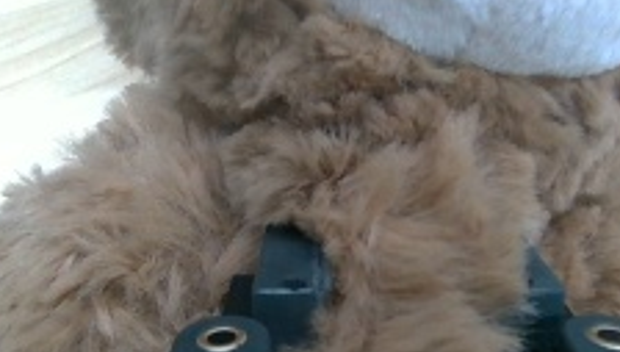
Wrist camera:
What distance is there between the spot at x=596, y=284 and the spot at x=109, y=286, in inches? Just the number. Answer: 3.3
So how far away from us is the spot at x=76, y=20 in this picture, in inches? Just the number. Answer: 10.6
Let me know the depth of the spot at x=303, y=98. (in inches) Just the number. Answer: 4.0
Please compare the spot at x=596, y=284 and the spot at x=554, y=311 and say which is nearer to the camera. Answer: spot at x=554, y=311
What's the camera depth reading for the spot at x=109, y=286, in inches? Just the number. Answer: 3.7
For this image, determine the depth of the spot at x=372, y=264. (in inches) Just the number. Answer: 3.4
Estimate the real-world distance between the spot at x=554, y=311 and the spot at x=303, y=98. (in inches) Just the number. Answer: 2.0
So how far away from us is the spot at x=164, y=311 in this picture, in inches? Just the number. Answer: 3.7
